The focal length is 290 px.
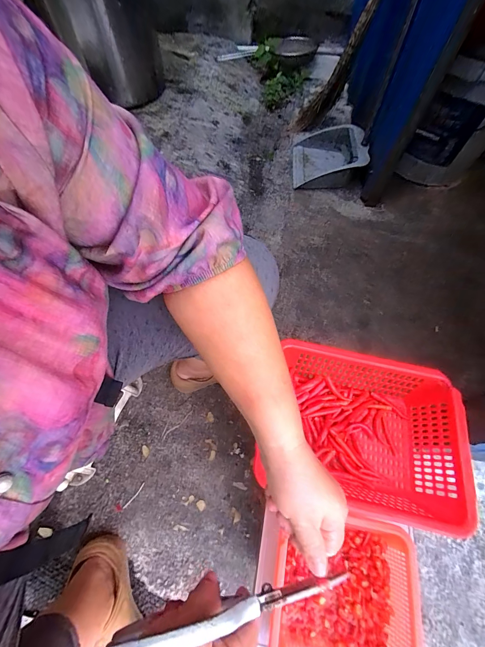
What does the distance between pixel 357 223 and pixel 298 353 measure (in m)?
0.724

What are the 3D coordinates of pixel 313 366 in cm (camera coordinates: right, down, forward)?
(12.2, 7.3, 49.0)

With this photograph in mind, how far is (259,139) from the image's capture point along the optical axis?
4.111ft

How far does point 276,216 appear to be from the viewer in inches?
40.83

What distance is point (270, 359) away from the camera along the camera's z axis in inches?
10.16

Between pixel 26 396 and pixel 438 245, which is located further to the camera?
pixel 438 245

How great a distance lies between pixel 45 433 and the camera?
7.62 inches

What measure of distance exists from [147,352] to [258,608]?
28.1cm

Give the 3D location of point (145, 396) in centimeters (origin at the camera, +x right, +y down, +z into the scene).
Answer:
(-23.9, 18.0, 70.8)

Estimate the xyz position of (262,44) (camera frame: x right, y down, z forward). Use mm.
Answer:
(95, -1313, 1340)

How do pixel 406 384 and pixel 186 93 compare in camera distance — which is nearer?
pixel 406 384

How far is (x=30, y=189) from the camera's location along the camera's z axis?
0.148 meters

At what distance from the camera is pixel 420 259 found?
94.7 centimetres

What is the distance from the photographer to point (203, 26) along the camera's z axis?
1430mm

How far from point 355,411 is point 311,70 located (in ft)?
5.217

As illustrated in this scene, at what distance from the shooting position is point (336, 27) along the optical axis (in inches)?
50.84

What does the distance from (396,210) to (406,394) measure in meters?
0.781

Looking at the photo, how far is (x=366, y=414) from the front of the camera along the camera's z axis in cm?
50.0

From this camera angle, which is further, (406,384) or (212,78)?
(212,78)

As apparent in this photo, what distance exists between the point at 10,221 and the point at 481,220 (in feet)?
4.366

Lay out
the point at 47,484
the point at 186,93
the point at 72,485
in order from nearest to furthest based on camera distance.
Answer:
the point at 47,484 < the point at 72,485 < the point at 186,93

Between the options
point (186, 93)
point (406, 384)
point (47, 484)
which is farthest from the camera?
point (186, 93)

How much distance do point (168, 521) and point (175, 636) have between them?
0.476 m
